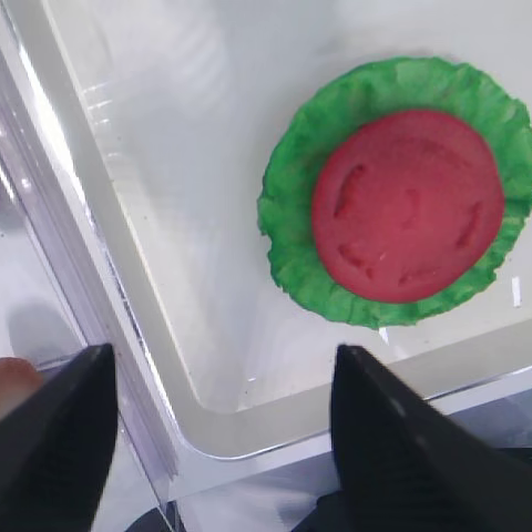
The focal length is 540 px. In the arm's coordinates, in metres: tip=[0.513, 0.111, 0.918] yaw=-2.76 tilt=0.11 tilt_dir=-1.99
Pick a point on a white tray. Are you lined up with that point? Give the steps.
White tray: at (182, 93)
Where the gripper would land: (197, 216)
Offset right in the picture ≈ -0.006 m
Offset up in the picture ≈ 0.055 m
Picture right, in the arm's axes = (cos(yaw), sin(yaw)) = (cos(-2.76), sin(-2.76)) = (-0.928, -0.372)
Picture up, in the arm's axes = (-sin(yaw), cos(yaw)) = (0.372, -0.928)
Move = offset right × picture right + offset up × picture up = -0.006 × (-0.928, -0.372) + 0.055 × (0.372, -0.928) = (0.026, -0.049) m
Target = tip + move = (0.513, 0.111) + (0.026, -0.049) = (0.539, 0.062) m
Distance to move = √(0.026² + (-0.049)²) = 0.055 m
Lined up (within 0.02 m)? 0.055 ≥ 0.02, so no
